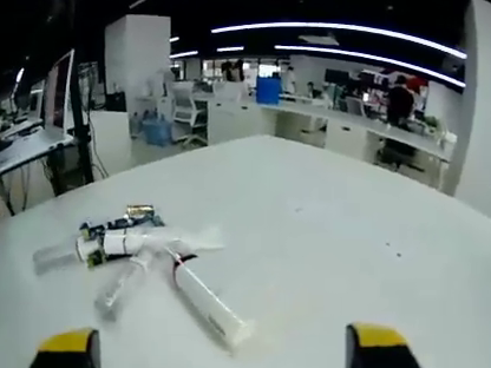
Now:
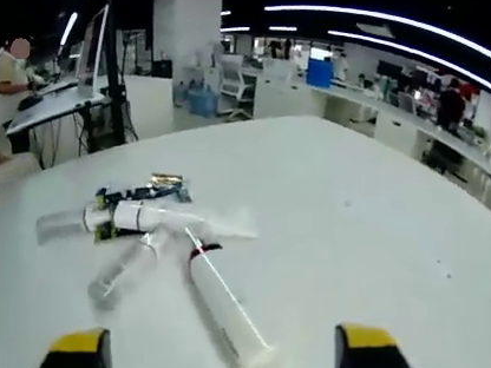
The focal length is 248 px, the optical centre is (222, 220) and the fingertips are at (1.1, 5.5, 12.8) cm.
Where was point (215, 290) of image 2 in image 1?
[198, 290]
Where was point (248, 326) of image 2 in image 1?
[228, 310]
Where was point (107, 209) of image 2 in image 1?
[96, 239]
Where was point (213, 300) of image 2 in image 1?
[197, 297]
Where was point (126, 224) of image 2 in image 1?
[115, 250]
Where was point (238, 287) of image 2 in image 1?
[214, 284]
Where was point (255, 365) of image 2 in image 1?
[239, 341]
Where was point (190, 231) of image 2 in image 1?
[170, 249]
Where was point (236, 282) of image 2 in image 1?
[213, 281]
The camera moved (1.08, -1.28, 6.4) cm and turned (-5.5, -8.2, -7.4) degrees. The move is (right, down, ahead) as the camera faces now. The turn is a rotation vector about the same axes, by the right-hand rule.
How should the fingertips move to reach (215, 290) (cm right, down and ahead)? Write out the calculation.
Match in image 1: (198, 290)
Lens distortion: small
With the camera's turn undone = (198, 290) rotated by (5.5, 8.2, 7.4) degrees = (227, 263)
Shift in y = 263 - 290 = -27 px
Pixels from centre = 263 - 220 = 43 px
Depth = (focal length * move down - pixels from centre * move ahead) / shift = (248 * (-1.28) - 43 * 6.4) / (-27) = (-317.44 - 275.2) / (-27) = -592.64 / (-27) = 21.9 cm
Right of the camera: about -0.6 cm
Down from the camera: about 6.4 cm
Offset = (right, down, depth) - fingertips = (-0.6, 6.4, 21.9) - (1.1, 5.5, 12.8) = (-1.7, 0.9, 9.1) cm
Between the fingers? no
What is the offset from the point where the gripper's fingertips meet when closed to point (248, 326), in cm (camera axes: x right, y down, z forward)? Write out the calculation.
Match in image 1: (228, 310)
Lens distortion: small
With the camera's turn undone = (228, 310) rotated by (5.5, 8.2, 7.4) degrees = (253, 287)
Shift in y = 287 - 326 = -39 px
Pixels from centre = 287 - 220 = 67 px
Depth = (focal length * move down - pixels from centre * move ahead) / shift = (248 * (-1.28) - 67 * 6.4) / (-39) = (-317.44 - 428.8) / (-39) = -746.24 / (-39) = 19.1 cm
Right of the camera: about 2.2 cm
Down from the camera: about 8.8 cm
Offset = (right, down, depth) - fingertips = (2.2, 8.8, 19.1) - (1.1, 5.5, 12.8) = (1.1, 3.3, 6.3) cm
Between the fingers? no
